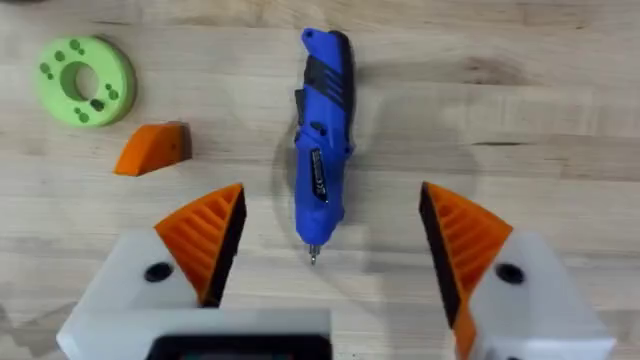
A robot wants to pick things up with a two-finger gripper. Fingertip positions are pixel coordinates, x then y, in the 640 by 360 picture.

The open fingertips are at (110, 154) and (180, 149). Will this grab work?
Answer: Yes

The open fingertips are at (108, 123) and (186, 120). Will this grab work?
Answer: No

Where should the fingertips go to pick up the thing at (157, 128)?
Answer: [[144, 113], [148, 188]]

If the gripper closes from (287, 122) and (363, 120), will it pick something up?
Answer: Yes

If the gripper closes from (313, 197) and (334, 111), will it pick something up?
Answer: No

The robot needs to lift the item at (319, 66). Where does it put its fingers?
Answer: [[287, 153], [362, 154]]

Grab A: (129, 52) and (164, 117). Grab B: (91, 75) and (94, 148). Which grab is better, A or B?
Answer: B

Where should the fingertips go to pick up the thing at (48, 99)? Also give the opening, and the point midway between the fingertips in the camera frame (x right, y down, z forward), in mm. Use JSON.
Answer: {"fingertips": [[87, 75], [125, 139]], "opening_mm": 71, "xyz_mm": [-220, -67, 368]}

